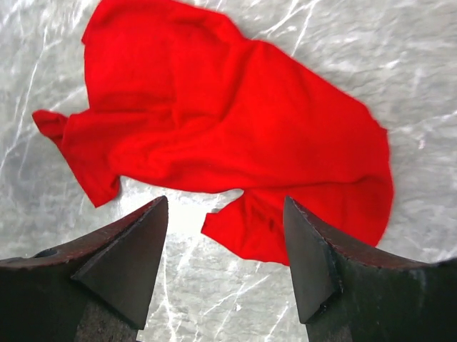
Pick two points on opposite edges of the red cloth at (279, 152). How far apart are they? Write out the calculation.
Physical size: about 33.5 cm
Edge pixels: (86, 84), (392, 193)
Apparent size = sqrt((392 - 86)^2 + (193 - 84)^2) = 325 px
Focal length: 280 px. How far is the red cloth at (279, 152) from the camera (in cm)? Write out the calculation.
Distance from the camera = focal length * physical size / apparent size = 280 * 33.5 / 325 = 28.9 cm
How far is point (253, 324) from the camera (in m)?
0.320
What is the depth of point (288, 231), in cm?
13.2
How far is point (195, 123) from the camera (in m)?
0.296
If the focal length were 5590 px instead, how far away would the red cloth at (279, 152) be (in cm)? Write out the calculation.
Distance from the camera = focal length * physical size / apparent size = 5590 * 33.5 / 325 = 576.2 cm
